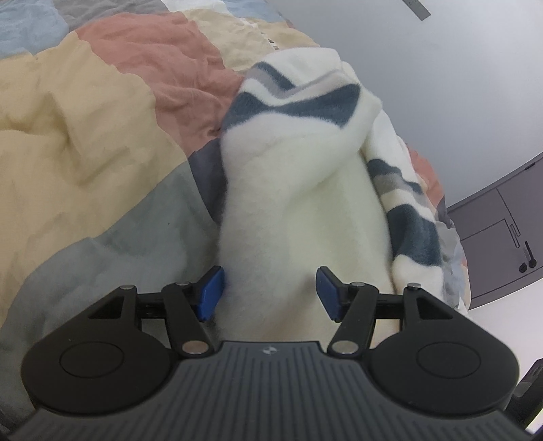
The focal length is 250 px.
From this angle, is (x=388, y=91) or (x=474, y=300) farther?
(x=388, y=91)

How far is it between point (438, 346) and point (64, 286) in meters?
0.172

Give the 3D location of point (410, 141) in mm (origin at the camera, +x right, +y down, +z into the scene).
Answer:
(915, -457, 1482)

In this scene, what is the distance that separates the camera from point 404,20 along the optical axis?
1021 mm

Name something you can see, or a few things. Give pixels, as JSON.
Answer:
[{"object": "grey cabinet", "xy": [502, 231]}, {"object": "cream fleece garment", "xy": [299, 217]}]

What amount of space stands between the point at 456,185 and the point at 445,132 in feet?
1.422

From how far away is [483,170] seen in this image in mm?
1360

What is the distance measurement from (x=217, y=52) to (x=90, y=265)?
331 millimetres

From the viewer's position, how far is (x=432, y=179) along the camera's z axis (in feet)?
2.301

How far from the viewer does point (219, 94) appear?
29.1 centimetres

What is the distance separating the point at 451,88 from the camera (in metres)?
1.146

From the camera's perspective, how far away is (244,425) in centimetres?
3.5

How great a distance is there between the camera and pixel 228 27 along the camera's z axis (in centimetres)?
38.7

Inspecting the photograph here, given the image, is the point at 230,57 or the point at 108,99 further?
the point at 230,57

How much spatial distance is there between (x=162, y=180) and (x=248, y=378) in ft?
0.556

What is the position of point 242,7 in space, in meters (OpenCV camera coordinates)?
(-0.076, -0.517, 0.499)

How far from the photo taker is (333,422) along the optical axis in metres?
0.035

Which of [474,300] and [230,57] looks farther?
[474,300]
